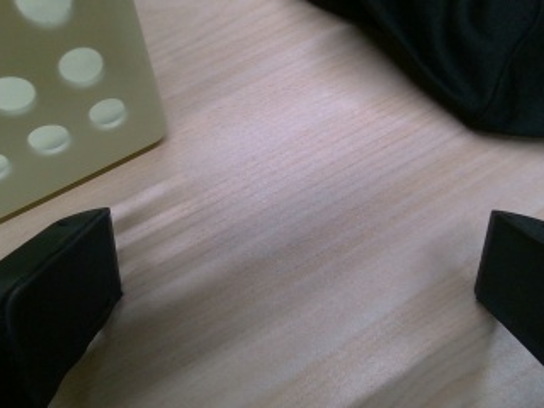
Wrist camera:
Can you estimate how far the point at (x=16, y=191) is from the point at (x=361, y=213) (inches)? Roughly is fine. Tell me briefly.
The distance from the point at (x=361, y=213) to the point at (x=16, y=191) is 4 in.
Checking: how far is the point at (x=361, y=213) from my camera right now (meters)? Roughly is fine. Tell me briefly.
The point at (x=361, y=213) has a depth from the camera of 0.11 m.
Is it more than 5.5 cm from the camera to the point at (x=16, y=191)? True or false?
true
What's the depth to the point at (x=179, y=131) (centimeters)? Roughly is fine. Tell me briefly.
Measured from the camera, the point at (x=179, y=131) is 12 cm away.
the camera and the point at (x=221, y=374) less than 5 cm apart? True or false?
false
